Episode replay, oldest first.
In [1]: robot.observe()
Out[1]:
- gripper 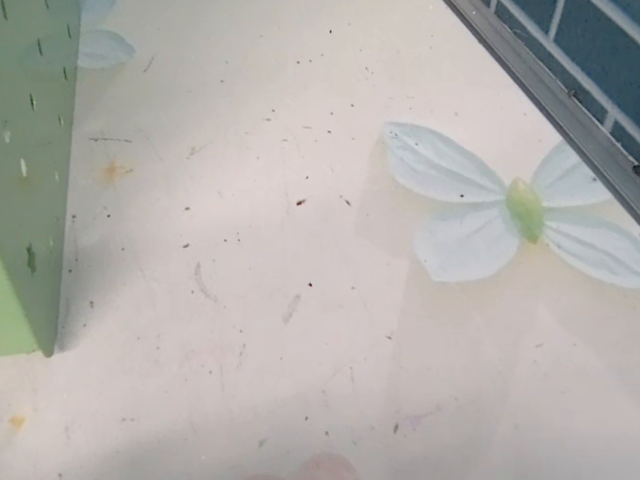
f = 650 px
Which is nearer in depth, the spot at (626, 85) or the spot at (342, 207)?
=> The spot at (342, 207).
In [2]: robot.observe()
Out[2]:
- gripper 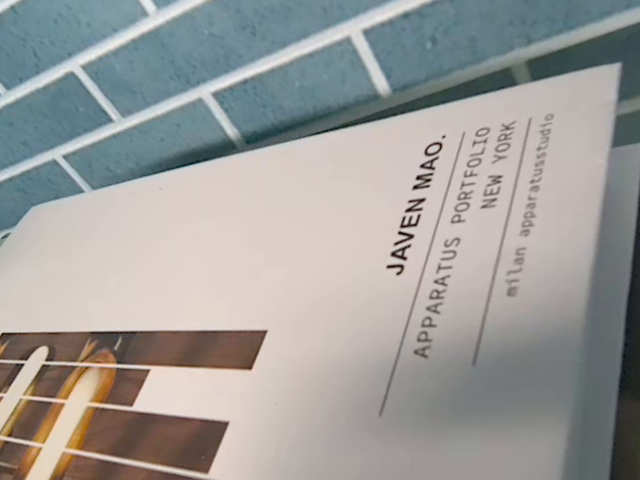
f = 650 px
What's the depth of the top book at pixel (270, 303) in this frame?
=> 7.1 in.
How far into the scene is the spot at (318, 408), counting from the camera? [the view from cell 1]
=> 7.8 in.
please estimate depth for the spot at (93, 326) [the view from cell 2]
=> 8.8 in.
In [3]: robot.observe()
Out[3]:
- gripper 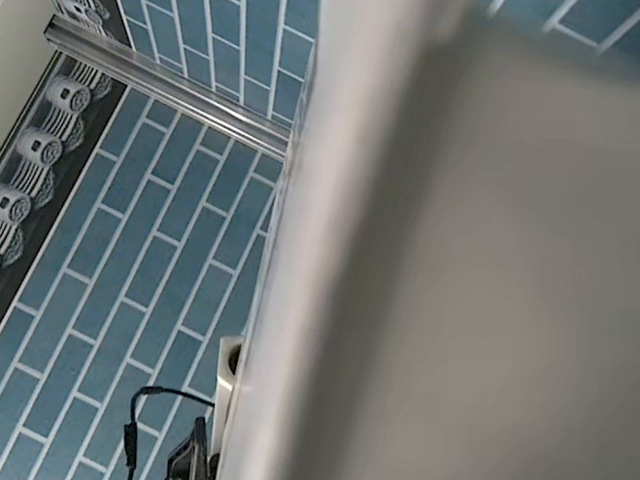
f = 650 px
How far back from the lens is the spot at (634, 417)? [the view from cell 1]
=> 8.1 in.
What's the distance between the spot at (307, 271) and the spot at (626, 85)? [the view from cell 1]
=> 8.7 in.
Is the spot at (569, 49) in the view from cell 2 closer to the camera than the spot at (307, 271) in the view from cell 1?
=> Nope.
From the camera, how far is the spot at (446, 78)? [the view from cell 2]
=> 12.4 in.
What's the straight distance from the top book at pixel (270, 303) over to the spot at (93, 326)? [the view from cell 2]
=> 3.1 in.
